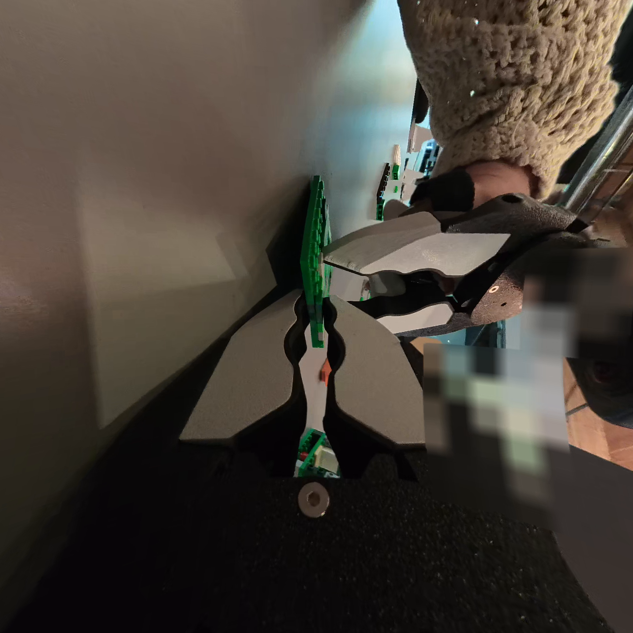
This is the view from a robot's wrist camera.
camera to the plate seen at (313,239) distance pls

11cm

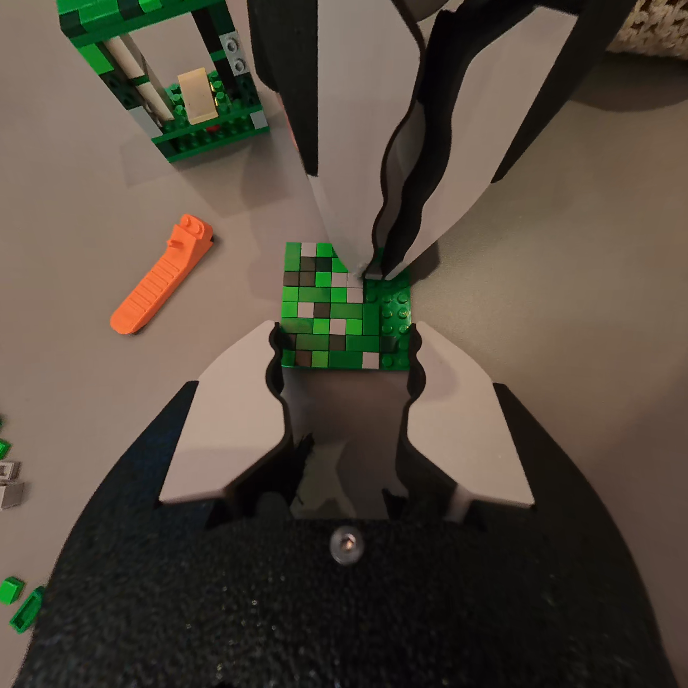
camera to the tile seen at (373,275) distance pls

14cm

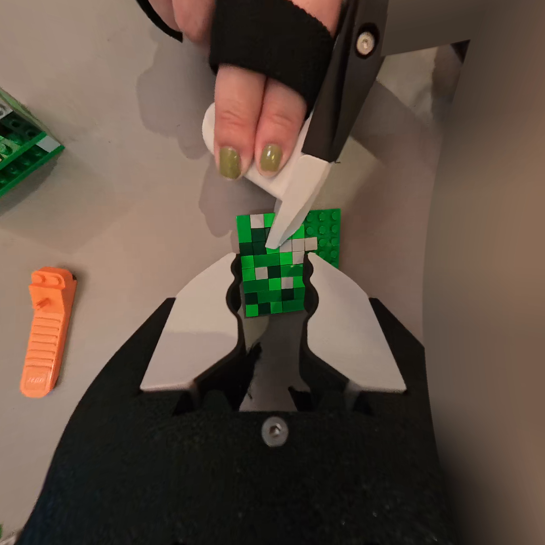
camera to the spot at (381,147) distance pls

17cm

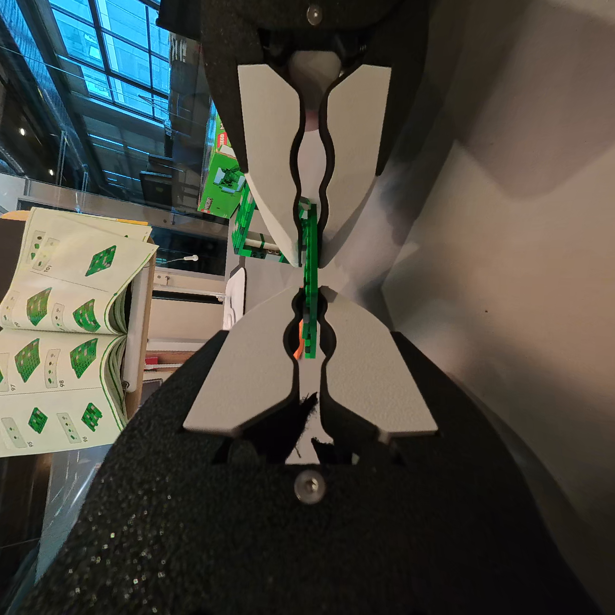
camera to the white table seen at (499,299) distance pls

10cm

